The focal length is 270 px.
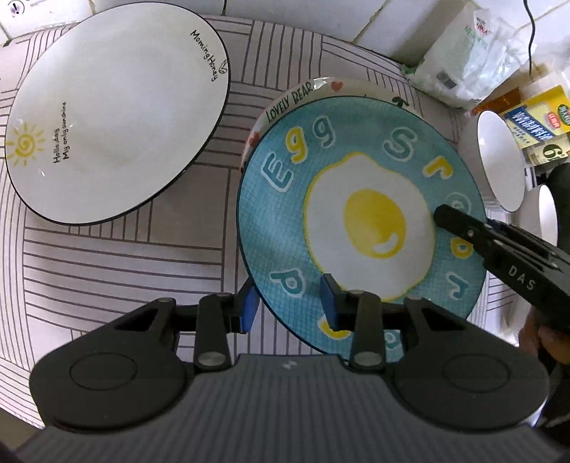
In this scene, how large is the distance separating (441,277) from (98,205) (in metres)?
0.259

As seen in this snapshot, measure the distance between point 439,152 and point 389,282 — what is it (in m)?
0.120

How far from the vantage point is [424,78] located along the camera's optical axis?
0.247 meters

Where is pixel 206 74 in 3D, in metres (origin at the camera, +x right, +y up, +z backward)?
(-0.064, 0.119, -0.181)

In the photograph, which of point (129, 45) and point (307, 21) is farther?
point (307, 21)

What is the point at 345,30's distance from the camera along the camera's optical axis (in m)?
0.237

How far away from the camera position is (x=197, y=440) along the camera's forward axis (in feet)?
0.117

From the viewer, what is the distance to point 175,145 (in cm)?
17.6

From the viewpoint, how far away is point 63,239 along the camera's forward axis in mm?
155

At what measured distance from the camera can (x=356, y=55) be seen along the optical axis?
246mm

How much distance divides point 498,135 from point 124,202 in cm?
39.7

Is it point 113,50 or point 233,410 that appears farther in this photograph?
point 113,50

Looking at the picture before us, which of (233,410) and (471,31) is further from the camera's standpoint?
(471,31)

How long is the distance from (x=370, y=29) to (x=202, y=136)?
0.228 metres

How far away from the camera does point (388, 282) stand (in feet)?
0.598

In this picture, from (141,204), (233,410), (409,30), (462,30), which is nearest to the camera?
(233,410)

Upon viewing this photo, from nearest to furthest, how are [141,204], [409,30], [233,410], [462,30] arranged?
1. [233,410]
2. [141,204]
3. [462,30]
4. [409,30]

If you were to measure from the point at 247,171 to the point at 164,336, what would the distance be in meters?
0.111

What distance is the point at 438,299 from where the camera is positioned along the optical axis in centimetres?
17.6

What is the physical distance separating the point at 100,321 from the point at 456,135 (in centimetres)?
42.7

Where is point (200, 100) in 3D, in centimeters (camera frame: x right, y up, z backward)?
(-6.6, 9.4, -18.1)

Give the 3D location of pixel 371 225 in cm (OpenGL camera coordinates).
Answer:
(6.5, -0.2, -20.0)

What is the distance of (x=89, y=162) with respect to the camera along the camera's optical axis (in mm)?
165
